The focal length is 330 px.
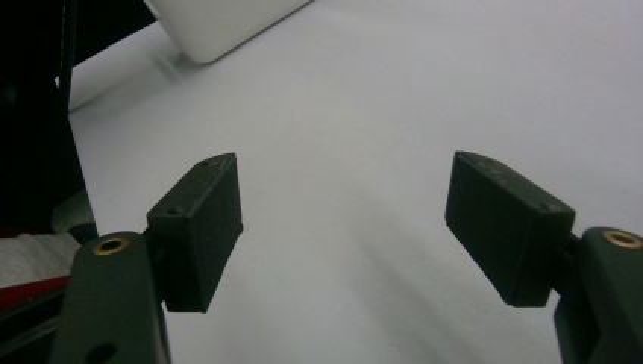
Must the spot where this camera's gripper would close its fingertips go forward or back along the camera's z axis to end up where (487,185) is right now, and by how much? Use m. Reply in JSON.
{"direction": "back", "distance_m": 0.026}

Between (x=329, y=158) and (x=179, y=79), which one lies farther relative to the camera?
(x=179, y=79)

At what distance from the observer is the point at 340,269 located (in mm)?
165

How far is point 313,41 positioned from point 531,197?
29.6 cm

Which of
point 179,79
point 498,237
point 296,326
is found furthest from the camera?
point 179,79

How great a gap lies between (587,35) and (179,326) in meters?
0.313

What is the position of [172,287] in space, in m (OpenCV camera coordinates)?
(-0.034, 0.024, 0.075)

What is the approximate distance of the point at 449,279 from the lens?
14.7cm

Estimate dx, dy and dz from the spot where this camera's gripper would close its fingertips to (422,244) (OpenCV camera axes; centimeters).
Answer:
(4.1, 2.4, 4.9)

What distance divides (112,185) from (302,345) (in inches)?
8.44

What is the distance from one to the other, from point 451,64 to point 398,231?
0.147 meters

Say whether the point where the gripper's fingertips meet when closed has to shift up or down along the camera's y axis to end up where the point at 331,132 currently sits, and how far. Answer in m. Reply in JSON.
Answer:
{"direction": "up", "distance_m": 0.041}

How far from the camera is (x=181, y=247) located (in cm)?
7.1

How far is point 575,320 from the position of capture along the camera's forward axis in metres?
0.065

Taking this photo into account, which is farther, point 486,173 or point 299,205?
point 299,205

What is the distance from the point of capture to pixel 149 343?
0.048 meters

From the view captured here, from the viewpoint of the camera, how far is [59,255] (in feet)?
0.943

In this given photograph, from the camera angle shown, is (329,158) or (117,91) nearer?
(329,158)

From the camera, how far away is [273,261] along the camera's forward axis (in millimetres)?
179

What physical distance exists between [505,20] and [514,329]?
23.9cm

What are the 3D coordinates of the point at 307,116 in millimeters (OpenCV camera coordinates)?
(-11, -50, 252)

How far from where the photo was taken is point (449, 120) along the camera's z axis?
0.685 feet

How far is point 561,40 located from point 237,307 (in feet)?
0.891

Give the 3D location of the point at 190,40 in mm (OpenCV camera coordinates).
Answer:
(-132, -143, 331)

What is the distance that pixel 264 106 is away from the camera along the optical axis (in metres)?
0.277

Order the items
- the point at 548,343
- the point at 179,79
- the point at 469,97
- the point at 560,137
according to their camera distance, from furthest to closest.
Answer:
the point at 179,79 > the point at 469,97 > the point at 560,137 > the point at 548,343

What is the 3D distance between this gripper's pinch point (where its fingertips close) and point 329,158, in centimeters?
10.7
